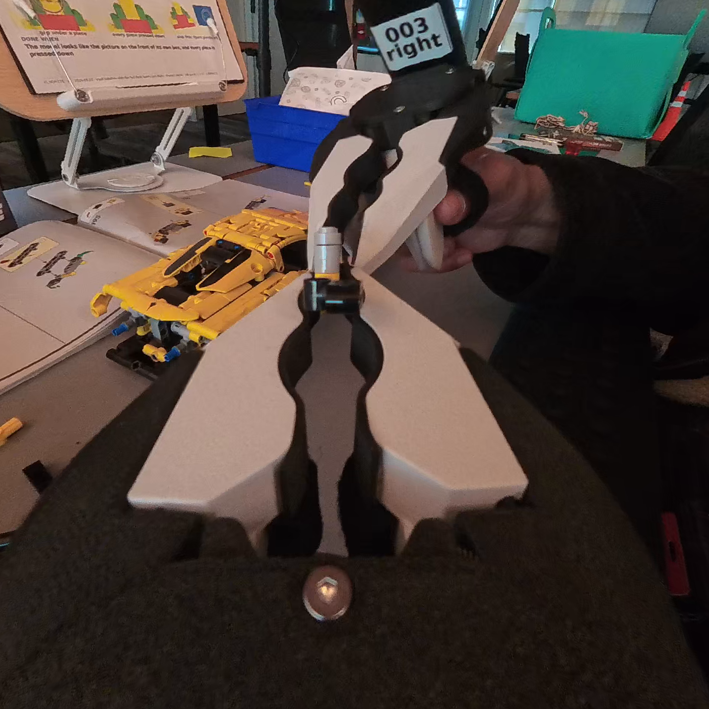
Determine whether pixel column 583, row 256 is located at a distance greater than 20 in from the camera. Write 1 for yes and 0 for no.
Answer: 0
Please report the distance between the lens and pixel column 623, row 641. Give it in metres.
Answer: I'd say 0.054 m.
